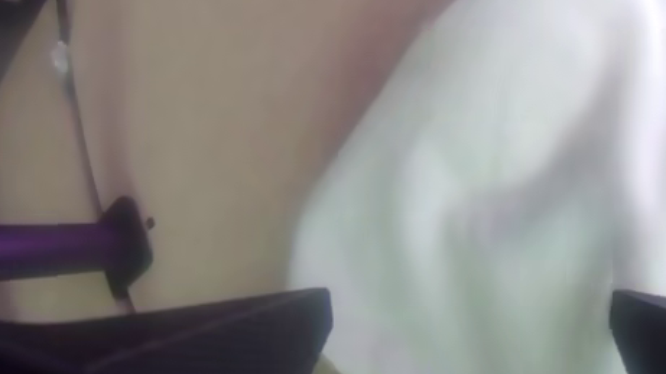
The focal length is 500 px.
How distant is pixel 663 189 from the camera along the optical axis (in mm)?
96

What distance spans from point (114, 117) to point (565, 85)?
277 mm

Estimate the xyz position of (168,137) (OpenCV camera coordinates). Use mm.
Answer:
(-95, -26, 271)

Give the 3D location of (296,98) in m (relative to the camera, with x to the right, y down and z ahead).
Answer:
(-0.017, -0.040, 0.226)

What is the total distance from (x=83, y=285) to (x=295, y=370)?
0.28m

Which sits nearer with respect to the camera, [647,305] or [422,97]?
[647,305]

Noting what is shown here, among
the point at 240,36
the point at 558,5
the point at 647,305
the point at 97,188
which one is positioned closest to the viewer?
the point at 647,305

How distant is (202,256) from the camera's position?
0.26 metres

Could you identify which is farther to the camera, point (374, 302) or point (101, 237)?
point (101, 237)

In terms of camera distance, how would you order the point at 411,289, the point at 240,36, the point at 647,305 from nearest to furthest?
the point at 647,305
the point at 411,289
the point at 240,36

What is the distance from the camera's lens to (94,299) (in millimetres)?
313

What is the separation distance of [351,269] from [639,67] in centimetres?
10.0

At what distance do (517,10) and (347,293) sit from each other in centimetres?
9.6

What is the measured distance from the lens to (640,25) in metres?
0.11

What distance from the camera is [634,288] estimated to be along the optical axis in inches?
3.79

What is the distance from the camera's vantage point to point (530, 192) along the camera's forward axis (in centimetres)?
11.5

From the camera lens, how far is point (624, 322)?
8.8cm

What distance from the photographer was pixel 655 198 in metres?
0.10

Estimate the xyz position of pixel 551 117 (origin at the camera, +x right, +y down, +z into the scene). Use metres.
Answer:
(0.054, -0.018, 0.114)

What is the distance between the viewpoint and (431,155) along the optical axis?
0.13 metres

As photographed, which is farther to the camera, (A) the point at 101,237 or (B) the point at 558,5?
(A) the point at 101,237

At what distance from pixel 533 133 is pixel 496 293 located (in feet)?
0.14

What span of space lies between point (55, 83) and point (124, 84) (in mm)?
111
